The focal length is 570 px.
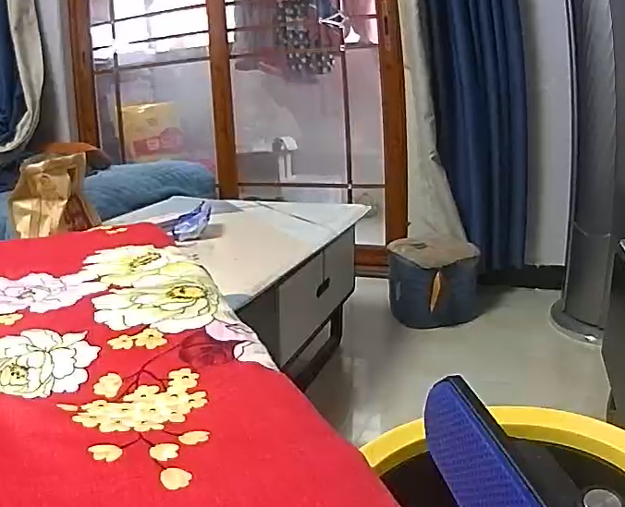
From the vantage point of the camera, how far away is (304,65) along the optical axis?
2512mm

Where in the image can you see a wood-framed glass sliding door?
[234, 17]

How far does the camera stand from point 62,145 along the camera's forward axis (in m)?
2.634

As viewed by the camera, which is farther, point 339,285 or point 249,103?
point 249,103

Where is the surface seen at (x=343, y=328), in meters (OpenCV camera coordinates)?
(0.108, 0.252, 1.917)

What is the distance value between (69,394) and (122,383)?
4.0 cm

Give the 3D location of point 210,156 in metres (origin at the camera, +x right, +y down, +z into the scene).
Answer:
(-0.498, -0.479, 2.738)

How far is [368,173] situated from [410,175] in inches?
15.02

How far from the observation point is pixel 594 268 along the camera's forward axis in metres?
1.696

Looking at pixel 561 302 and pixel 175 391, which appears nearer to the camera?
pixel 175 391

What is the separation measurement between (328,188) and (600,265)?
131.9 cm

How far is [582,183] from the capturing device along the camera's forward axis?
1.692 meters

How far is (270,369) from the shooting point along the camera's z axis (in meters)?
0.417

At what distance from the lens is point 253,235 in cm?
142.8

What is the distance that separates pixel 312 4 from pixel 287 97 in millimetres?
455

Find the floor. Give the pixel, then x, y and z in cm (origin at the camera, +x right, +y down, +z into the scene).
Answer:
[470, 358], at (48.9, 31.9, 167.4)

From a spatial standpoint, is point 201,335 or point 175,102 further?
point 175,102

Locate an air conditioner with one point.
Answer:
(604, 54)

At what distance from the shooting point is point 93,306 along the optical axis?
1.664ft

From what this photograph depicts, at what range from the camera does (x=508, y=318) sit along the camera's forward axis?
1934 mm
